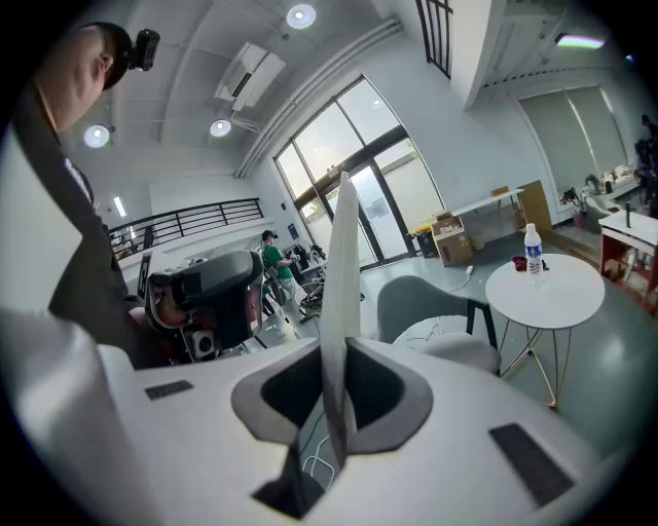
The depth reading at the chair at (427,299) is 0.7 m.
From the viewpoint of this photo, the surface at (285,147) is 3.7 m away.
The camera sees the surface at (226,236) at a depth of 3.6 m.
